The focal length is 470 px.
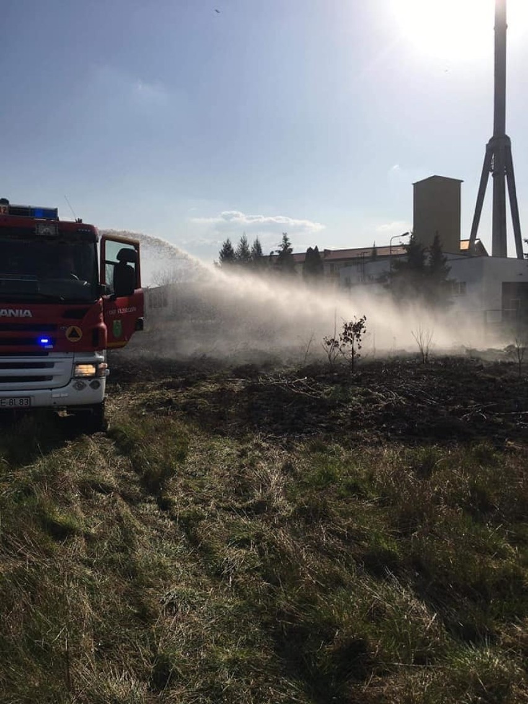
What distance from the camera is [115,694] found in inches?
89.7

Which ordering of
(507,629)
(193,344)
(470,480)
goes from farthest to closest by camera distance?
(193,344), (470,480), (507,629)

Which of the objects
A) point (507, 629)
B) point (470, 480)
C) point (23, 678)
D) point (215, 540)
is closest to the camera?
point (23, 678)

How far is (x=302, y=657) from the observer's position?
2604 millimetres

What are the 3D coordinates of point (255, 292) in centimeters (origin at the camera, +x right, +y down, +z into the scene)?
(-39, -262, 2056)

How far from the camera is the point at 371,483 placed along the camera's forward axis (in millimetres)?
4930

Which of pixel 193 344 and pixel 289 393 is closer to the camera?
pixel 289 393

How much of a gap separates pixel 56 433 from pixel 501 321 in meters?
26.4

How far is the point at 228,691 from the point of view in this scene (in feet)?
7.84

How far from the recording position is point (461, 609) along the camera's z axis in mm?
2920

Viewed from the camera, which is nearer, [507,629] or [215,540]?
[507,629]

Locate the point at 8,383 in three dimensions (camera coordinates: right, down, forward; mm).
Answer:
(-3381, 422, 6215)

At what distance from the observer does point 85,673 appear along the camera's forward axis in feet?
7.77

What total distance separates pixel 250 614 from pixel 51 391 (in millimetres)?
4565

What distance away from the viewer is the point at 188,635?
277cm

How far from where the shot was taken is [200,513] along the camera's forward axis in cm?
436

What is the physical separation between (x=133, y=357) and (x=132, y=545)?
1347cm

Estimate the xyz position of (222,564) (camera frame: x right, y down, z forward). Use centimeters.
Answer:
(-31, 161, 355)

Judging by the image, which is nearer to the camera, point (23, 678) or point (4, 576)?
point (23, 678)

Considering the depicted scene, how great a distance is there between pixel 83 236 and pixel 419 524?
608 centimetres

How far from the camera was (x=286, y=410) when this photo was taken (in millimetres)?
8422

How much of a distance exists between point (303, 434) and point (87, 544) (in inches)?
154

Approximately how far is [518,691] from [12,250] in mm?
7344
